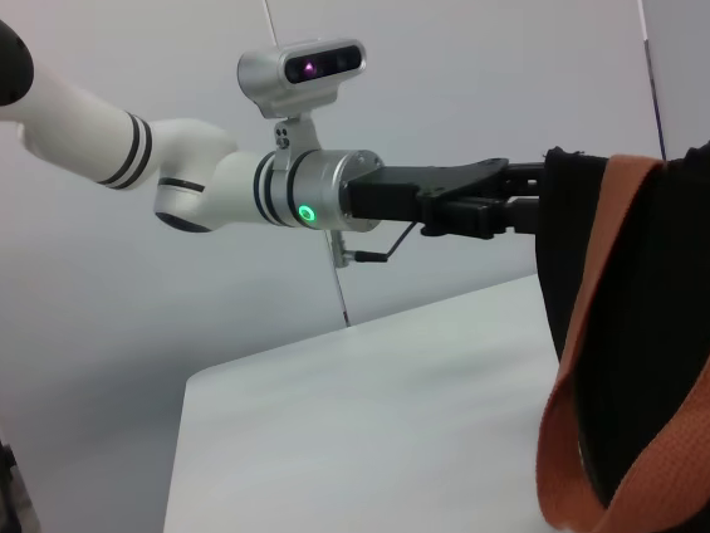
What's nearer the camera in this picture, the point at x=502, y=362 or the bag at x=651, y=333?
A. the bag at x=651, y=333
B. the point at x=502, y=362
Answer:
A
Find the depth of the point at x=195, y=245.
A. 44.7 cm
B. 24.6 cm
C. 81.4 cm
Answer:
C
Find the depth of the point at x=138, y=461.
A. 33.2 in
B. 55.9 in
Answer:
A
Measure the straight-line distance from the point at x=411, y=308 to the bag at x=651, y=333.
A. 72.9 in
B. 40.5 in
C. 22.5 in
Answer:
C
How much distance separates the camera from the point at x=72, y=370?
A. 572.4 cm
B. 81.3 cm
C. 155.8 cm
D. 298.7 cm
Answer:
B
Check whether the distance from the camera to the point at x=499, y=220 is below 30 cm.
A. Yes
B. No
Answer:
B
